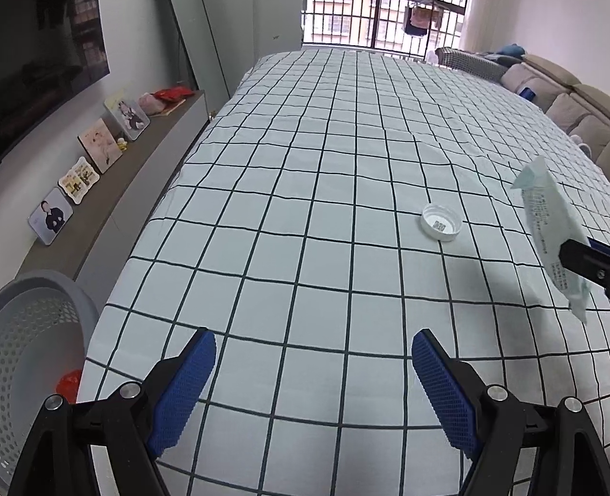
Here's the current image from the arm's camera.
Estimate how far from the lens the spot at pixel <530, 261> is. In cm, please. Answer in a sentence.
Along the camera's viewing axis, the spot at pixel <530, 261> is 22.7 centimetres out.
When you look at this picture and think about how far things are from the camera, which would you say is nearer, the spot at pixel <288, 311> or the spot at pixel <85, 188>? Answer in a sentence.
Measured from the camera, the closer of the spot at pixel <288, 311> and the spot at pixel <85, 188> is the spot at pixel <288, 311>.
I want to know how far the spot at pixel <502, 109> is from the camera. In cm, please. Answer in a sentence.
In camera coordinates, the spot at pixel <502, 109> has a depth of 54.1 centimetres.
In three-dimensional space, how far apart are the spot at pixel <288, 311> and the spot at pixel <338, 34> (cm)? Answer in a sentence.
The distance separating the spot at pixel <288, 311> and the spot at pixel <338, 34> is roughly 395.3 centimetres.
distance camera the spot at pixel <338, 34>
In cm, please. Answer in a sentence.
The photo places the spot at pixel <338, 34> at a depth of 299.9 centimetres.
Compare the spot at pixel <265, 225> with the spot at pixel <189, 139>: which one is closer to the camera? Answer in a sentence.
The spot at pixel <265, 225> and the spot at pixel <189, 139> differ in depth, and the closer of them is the spot at pixel <265, 225>.
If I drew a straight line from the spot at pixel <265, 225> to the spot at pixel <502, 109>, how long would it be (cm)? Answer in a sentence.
A string stretched from the spot at pixel <265, 225> to the spot at pixel <502, 109> would measure 67.4 centimetres.
